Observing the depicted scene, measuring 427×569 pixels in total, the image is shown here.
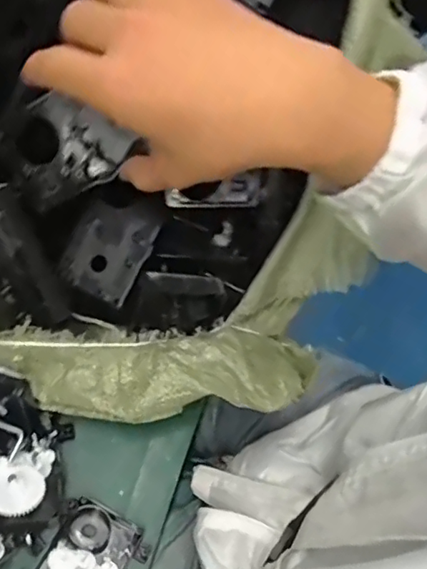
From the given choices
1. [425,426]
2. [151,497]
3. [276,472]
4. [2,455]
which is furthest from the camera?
[276,472]

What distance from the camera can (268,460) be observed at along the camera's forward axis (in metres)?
0.52

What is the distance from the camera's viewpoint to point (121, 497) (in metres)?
0.42

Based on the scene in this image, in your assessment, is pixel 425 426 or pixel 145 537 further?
pixel 145 537

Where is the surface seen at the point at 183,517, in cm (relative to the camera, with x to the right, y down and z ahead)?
(-3.1, 24.9, 54.1)

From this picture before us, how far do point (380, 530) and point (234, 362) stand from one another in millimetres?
157

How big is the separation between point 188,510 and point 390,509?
30.3 centimetres

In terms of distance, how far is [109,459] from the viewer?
1.419ft

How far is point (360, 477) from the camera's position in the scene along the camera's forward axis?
36.4cm

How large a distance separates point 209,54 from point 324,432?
34.6 centimetres

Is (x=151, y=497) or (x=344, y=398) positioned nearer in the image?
(x=151, y=497)

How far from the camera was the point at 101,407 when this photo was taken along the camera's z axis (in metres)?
0.40

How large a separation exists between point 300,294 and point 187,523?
0.905 feet

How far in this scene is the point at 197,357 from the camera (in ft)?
1.31

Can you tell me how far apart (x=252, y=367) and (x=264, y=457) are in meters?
0.15

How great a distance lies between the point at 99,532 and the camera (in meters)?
0.41

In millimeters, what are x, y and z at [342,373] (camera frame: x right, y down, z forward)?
(146, 107, 633)

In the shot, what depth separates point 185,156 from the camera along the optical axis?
1.060 feet

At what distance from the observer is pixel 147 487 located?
0.43 meters

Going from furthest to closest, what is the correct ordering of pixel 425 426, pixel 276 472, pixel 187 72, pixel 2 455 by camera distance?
1. pixel 276 472
2. pixel 2 455
3. pixel 425 426
4. pixel 187 72

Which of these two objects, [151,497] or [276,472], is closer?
[151,497]

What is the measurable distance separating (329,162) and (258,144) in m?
0.04

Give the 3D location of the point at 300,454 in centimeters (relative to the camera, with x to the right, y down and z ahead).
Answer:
(8.3, 16.6, 50.9)
